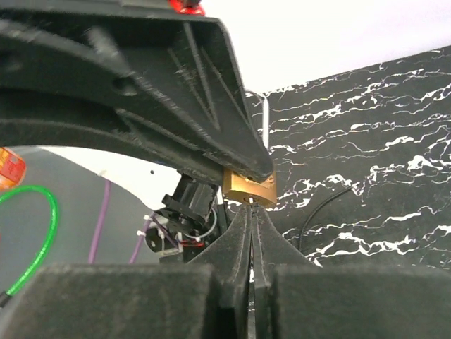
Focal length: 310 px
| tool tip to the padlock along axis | 0.7 cm |
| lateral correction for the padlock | 0.1 cm left |
